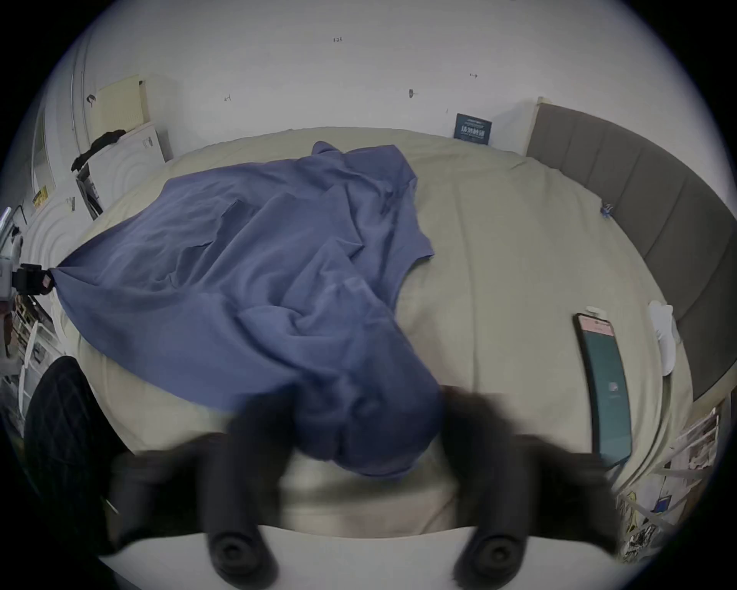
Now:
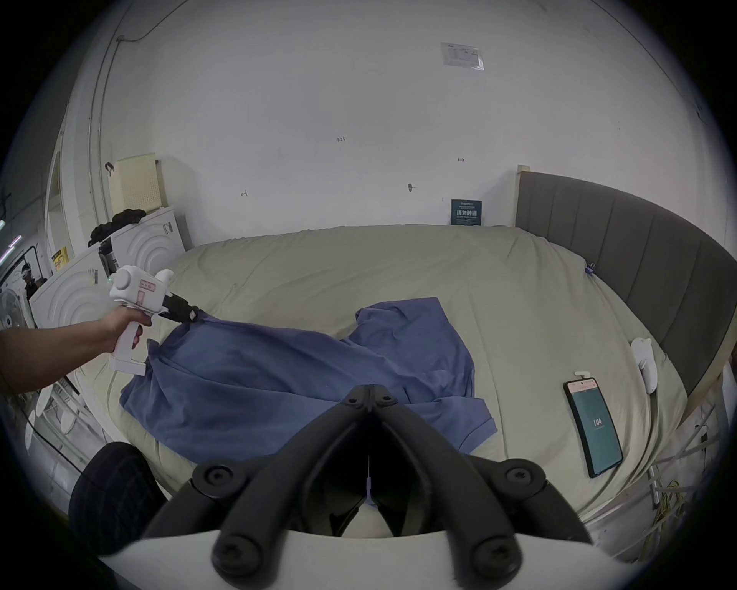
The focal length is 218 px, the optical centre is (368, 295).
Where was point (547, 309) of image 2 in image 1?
[554, 224]
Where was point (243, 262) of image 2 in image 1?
[211, 158]
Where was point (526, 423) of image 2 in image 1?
[515, 355]
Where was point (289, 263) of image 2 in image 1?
[255, 152]
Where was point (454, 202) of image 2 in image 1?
[459, 116]
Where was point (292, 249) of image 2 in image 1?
[265, 142]
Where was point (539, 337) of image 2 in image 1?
[541, 247]
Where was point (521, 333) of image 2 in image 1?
[518, 235]
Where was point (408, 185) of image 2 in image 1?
[409, 91]
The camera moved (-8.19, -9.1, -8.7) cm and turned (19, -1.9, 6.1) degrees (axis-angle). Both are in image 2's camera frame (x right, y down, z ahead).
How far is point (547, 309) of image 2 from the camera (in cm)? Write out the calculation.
Same point in image 1: (554, 224)
Lens distortion: too large to triangulate
Depth by eye ≈ 37.4 cm
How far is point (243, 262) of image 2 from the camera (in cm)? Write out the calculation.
Same point in image 1: (211, 158)
Lens distortion: too large to triangulate
Depth by eye ≈ 75.3 cm
